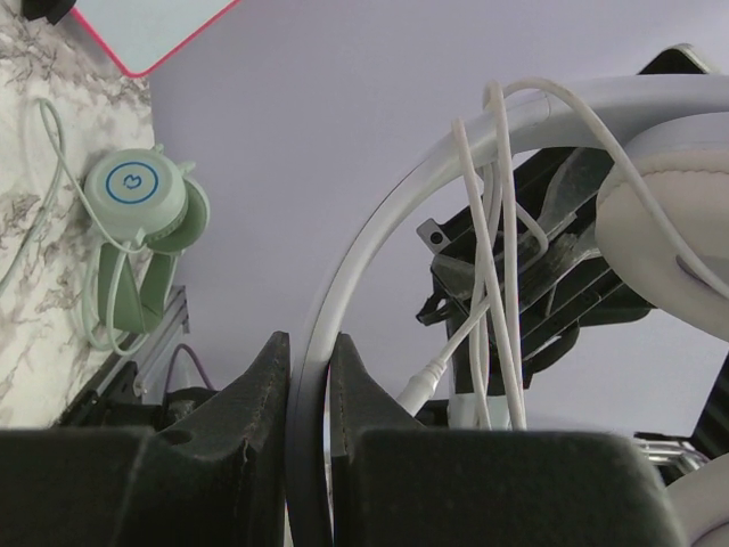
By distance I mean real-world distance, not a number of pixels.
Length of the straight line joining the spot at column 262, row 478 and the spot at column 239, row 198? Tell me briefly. approx 72.4 centimetres
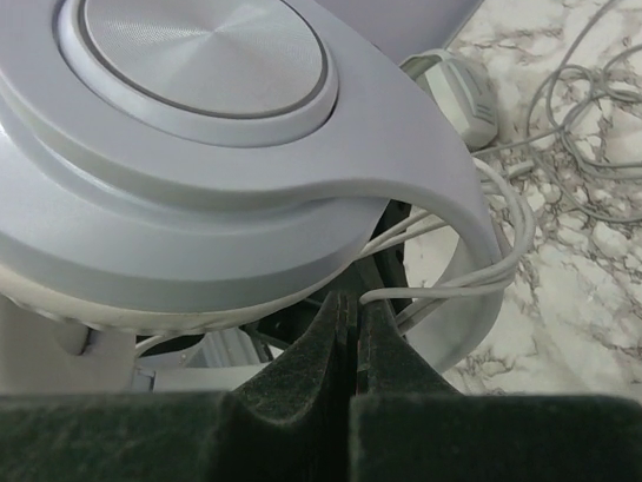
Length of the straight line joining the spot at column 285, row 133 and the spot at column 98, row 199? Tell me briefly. approx 3.4 centimetres
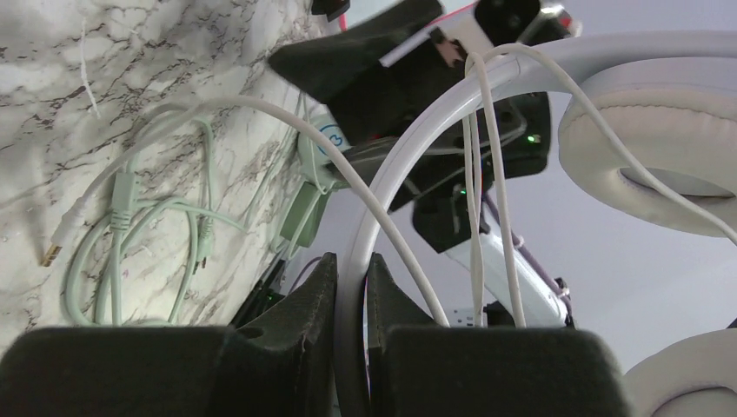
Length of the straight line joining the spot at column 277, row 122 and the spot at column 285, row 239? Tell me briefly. approx 23.6 centimetres
